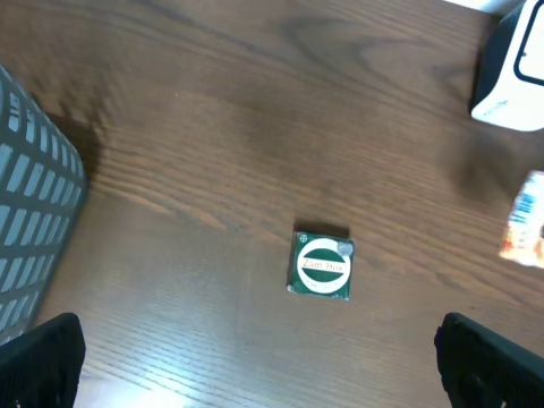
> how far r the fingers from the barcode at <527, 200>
29.8 cm in a straight line.
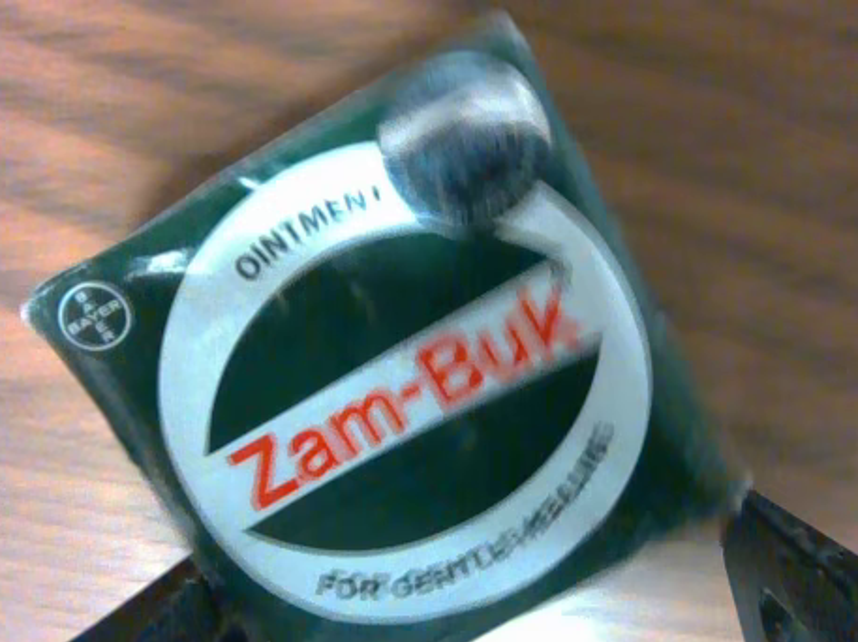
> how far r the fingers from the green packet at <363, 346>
4.4 cm in a straight line.
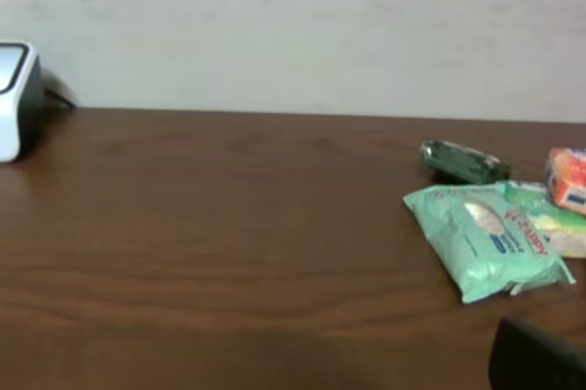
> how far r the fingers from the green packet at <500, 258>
31.4 cm in a straight line.
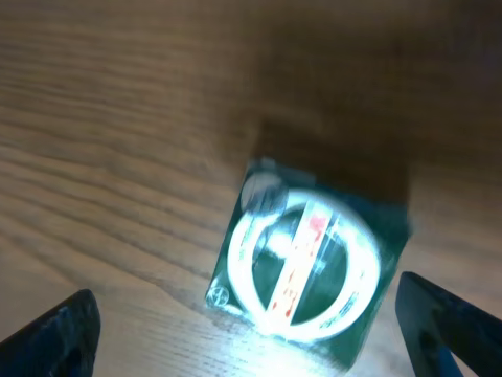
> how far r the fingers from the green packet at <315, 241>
4.1 cm in a straight line.
